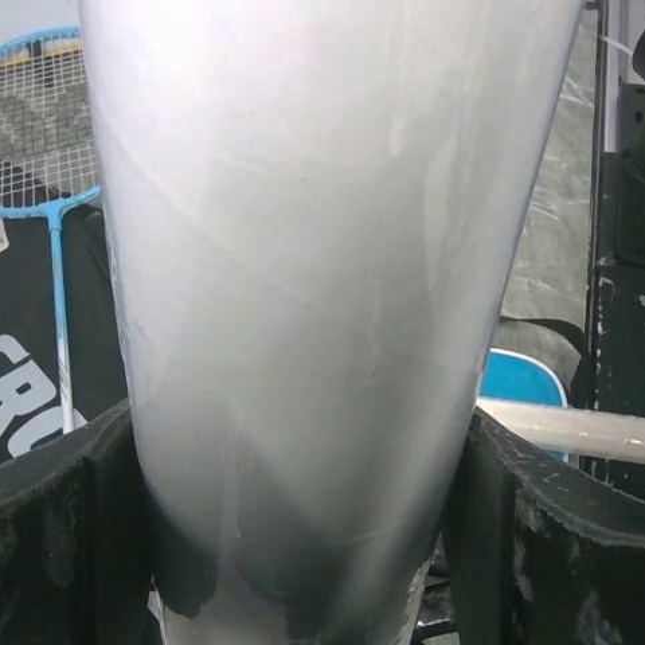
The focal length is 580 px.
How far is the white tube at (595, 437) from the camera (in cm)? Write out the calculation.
Physical size ≈ 2.5 cm
Edge pixels: (593, 456), (598, 413)
Apparent size = √((598 − 593)² + (456 − 413)²) = 43 px
Distance = focal length × physical size ÷ apparent size = 580 × 2.5 ÷ 43 = 33.7 cm
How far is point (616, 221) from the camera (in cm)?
44.4
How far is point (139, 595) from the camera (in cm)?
11.2
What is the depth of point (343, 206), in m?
0.063
